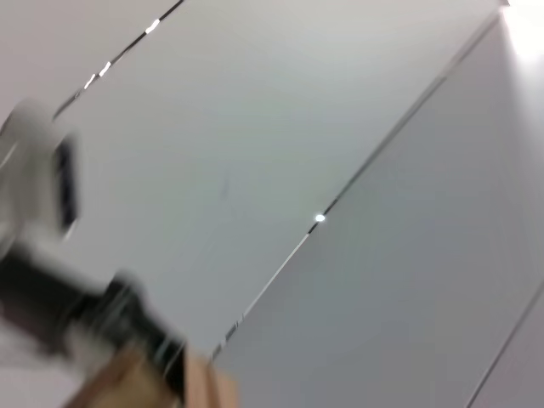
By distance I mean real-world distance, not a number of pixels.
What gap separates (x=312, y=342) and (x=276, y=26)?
502 millimetres

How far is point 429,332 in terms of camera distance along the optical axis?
69.9cm

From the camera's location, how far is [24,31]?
0.670 m

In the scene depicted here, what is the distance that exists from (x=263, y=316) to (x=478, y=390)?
0.363 meters

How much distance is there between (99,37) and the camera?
71.4cm

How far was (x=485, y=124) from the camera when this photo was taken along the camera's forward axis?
845 mm

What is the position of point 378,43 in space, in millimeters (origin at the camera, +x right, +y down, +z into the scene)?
(180, -288, 922)

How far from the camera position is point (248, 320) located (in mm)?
880

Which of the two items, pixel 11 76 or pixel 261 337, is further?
pixel 261 337

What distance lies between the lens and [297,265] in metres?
0.896

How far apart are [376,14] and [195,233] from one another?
1.625 ft

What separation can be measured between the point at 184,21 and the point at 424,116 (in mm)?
440

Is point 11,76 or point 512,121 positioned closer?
point 11,76

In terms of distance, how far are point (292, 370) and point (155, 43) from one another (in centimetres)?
52.4

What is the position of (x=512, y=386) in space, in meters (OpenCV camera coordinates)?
(0.270, 0.209, 0.598)

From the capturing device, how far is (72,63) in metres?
0.703

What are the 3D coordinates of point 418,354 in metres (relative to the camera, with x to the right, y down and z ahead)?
(0.188, 0.198, 0.691)

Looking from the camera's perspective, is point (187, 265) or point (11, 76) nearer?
point (11, 76)

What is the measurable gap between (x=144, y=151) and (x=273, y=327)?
349 mm

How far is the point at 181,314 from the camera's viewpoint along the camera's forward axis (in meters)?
0.838

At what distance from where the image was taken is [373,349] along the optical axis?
2.392 ft
